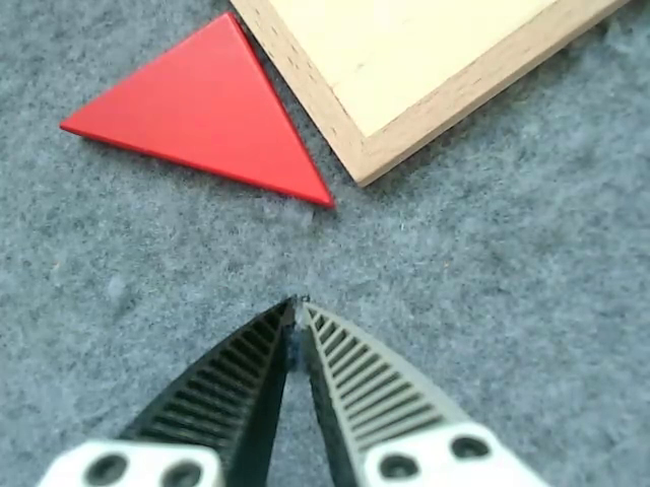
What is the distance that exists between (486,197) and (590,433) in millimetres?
68

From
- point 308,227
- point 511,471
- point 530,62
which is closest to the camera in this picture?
point 511,471

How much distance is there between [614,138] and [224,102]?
0.110 meters

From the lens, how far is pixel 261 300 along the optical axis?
5.62 inches

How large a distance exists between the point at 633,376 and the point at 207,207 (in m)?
0.130

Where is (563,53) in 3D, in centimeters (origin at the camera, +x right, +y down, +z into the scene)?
(6.6, -5.3, 12.7)

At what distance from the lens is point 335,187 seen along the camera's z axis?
139mm

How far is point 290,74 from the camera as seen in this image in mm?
135

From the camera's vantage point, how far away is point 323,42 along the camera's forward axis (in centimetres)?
13.8

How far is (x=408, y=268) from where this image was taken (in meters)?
0.133

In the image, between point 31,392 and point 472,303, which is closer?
point 472,303

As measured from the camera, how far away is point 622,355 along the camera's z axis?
0.119 metres

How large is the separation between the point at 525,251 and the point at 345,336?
5.6 cm

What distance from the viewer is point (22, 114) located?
166 millimetres

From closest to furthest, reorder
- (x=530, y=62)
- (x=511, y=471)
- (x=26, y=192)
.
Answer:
1. (x=511, y=471)
2. (x=530, y=62)
3. (x=26, y=192)

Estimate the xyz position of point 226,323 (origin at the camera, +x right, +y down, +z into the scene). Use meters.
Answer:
(-0.031, 0.024, 0.145)

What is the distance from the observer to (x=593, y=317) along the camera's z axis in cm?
12.1

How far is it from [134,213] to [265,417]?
0.290ft

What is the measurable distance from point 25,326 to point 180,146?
0.285 ft

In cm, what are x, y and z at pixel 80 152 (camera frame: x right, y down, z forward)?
(-8.5, -3.2, 16.0)

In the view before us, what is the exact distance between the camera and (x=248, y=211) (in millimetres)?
145

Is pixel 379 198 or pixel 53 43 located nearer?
pixel 379 198

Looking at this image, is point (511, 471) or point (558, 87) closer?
point (511, 471)
